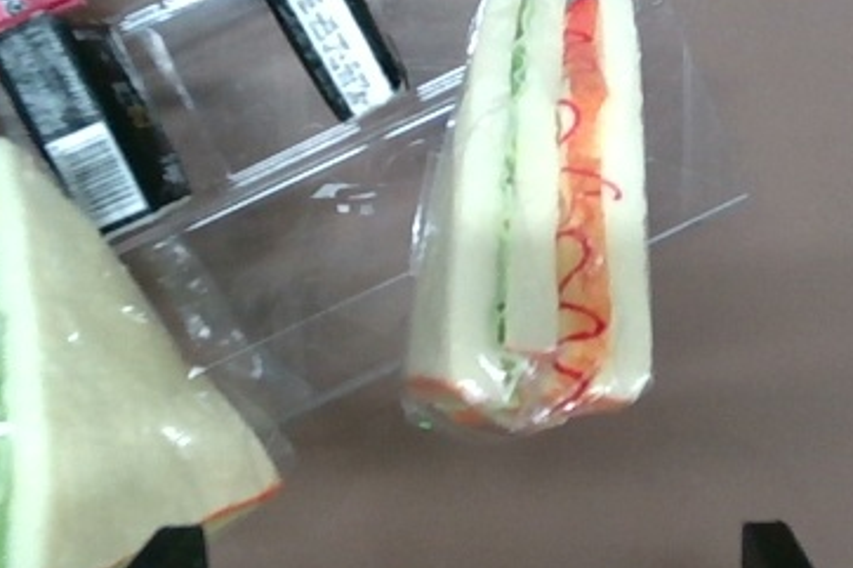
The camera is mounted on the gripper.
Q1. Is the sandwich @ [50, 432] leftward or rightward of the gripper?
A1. left

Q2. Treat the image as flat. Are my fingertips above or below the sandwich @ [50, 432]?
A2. below

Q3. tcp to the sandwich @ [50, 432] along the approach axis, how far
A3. approx. 0.069 m

